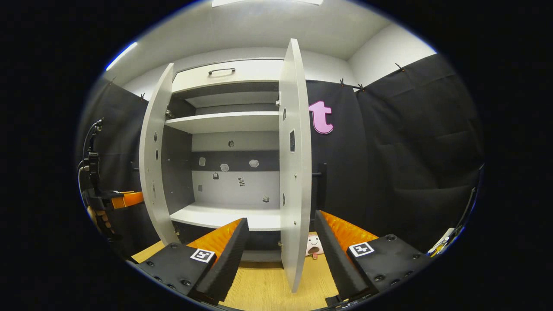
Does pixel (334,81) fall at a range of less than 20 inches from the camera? No.
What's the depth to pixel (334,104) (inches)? That's 39.4 inches.
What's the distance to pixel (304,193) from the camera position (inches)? 7.7 inches, roughly.
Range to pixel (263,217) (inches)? I'd estimate 22.2 inches.
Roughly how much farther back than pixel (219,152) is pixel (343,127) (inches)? Looks like 10.0 inches.
